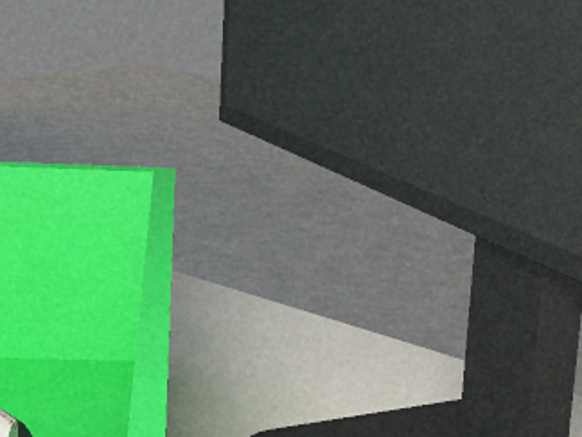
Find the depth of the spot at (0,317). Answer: 895 mm from the camera.
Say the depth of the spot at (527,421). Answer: 701 mm or so.
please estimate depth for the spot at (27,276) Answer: It's 890 mm away.
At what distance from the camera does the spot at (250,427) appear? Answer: Somewhere near 825 mm.
